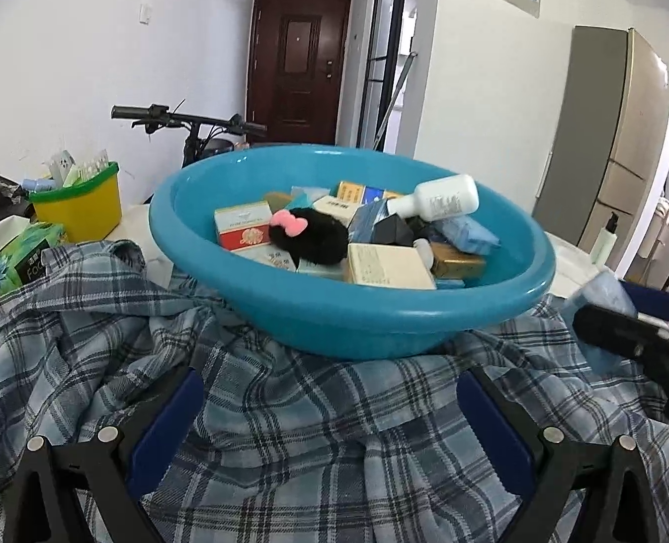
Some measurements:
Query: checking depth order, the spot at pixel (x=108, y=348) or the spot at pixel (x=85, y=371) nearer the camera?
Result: The spot at pixel (x=85, y=371).
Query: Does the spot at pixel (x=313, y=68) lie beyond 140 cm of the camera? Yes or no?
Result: Yes.
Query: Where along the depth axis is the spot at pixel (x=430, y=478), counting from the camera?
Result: 14.7 cm.
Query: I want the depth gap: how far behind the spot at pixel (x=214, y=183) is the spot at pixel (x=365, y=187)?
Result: 9.5 cm.
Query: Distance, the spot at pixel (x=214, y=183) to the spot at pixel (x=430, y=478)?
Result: 31.4 cm.
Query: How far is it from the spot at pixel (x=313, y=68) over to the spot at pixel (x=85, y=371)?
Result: 411.8 cm.
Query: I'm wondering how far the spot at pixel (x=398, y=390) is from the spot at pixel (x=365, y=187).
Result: 27.2 cm.
